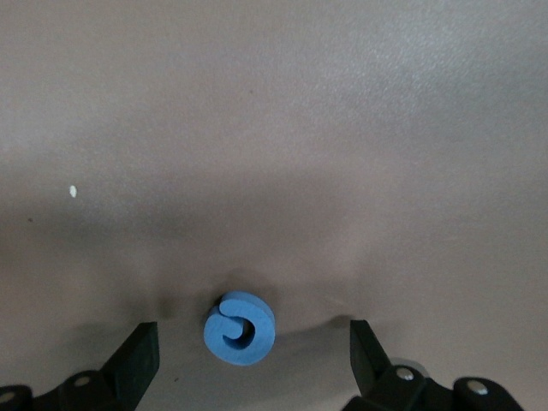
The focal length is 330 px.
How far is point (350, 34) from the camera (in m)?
0.131
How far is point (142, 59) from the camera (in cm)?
13.5
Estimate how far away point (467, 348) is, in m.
0.154
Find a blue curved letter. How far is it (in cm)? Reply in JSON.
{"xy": [240, 329], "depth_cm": 14.6}
